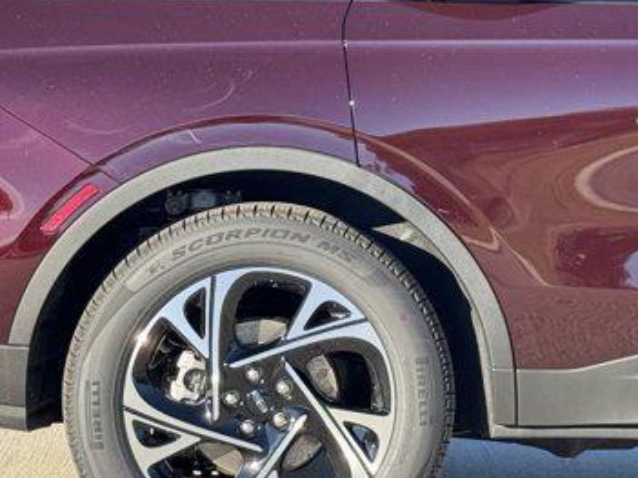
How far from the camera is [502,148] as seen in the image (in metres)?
2.98

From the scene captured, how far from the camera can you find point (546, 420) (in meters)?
3.08

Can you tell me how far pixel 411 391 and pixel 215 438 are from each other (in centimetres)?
46

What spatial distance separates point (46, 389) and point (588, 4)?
5.13 feet

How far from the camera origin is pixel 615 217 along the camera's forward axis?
298cm

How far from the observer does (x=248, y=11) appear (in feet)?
10.1

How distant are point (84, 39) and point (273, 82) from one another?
456 millimetres

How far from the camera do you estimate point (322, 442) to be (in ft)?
10.3

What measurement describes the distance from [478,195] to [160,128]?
728 mm

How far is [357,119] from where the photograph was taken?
299 cm

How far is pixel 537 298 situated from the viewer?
301 centimetres

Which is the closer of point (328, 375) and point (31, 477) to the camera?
point (328, 375)

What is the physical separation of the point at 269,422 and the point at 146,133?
0.72 m

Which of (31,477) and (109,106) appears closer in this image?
(109,106)

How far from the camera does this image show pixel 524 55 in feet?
9.83

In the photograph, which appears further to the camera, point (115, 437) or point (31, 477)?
point (31, 477)

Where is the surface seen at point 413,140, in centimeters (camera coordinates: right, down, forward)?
(21, -22, 299)

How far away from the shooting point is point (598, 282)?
2.99 metres

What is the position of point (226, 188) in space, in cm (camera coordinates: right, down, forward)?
(-22, -12, 323)

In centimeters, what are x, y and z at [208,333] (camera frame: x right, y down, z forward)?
(-25, 21, 307)

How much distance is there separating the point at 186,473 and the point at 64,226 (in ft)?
2.41
